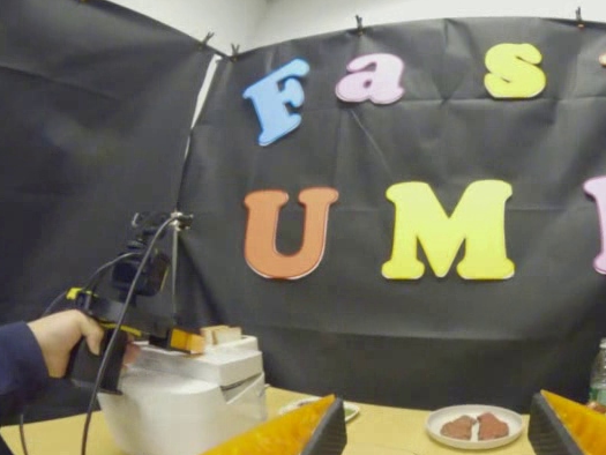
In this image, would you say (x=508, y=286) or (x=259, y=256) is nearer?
(x=508, y=286)

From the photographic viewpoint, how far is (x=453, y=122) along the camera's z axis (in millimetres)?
1005

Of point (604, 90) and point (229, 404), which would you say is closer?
point (229, 404)

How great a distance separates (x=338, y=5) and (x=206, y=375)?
201.8 centimetres

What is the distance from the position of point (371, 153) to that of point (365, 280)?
43.1 cm

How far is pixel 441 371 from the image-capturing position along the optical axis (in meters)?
0.854

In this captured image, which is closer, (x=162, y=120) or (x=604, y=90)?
(x=604, y=90)

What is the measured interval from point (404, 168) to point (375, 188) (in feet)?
0.356

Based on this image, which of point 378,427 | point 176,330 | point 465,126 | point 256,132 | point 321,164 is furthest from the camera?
point 256,132

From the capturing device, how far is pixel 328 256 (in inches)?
42.68

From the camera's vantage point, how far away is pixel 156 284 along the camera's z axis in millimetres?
465

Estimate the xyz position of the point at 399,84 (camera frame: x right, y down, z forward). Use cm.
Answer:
(27.9, -53.0, 111.2)

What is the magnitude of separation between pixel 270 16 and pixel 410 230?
6.066 ft

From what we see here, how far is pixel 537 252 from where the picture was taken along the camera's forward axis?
81.5 cm

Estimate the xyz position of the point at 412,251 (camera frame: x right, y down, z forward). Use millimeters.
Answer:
(296, 73, 980)

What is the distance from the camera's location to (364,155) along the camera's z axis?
3.650ft

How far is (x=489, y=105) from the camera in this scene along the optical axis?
37.76 inches

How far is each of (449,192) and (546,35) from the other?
754 mm

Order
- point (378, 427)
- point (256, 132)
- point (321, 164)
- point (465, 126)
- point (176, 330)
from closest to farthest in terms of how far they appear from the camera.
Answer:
point (176, 330) < point (378, 427) < point (465, 126) < point (321, 164) < point (256, 132)

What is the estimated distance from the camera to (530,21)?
0.949m

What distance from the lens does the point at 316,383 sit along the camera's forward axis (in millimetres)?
1008

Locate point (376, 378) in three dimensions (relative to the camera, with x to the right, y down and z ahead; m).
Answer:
(0.179, 0.464, 0.931)

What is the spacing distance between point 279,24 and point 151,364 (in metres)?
2.073
